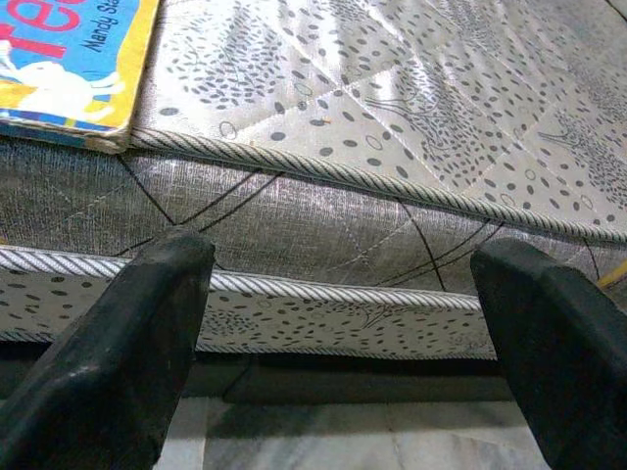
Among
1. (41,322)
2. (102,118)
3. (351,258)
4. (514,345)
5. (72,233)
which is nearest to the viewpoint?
(514,345)

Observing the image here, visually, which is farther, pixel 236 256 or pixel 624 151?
pixel 624 151

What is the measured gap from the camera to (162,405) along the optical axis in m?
0.071

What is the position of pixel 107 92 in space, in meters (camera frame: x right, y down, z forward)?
(-0.091, -0.062, 0.176)

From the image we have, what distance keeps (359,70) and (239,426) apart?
46.8 centimetres

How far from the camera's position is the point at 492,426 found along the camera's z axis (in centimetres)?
68.2

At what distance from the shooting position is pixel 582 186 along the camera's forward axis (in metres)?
0.303

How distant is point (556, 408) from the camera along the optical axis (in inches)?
2.75

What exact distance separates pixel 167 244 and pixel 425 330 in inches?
11.15

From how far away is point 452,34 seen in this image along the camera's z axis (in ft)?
1.197

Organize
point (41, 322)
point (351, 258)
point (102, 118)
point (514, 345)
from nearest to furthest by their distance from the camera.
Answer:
point (514, 345) < point (102, 118) < point (351, 258) < point (41, 322)

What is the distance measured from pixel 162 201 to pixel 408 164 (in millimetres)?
142

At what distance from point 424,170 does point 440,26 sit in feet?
0.654

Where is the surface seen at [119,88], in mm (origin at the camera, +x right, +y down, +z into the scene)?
(-87, -65, 179)

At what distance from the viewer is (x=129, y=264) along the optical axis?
0.075 metres

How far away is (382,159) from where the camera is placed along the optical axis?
23.4cm

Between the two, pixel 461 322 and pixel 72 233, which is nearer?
pixel 72 233

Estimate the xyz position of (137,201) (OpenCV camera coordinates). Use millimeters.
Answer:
(-81, -14, 186)

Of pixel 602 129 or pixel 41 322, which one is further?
pixel 602 129

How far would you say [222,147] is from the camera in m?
0.191

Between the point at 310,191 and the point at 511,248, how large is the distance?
0.131 m

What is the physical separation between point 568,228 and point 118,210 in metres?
0.275

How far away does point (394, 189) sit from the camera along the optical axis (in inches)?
8.73
